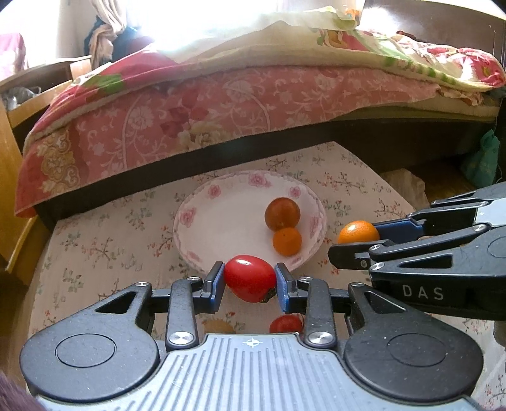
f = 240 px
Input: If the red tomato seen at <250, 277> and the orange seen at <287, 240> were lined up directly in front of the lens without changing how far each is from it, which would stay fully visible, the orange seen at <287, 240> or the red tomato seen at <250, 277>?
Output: The red tomato.
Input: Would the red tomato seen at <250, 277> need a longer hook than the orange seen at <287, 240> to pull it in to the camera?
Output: No.
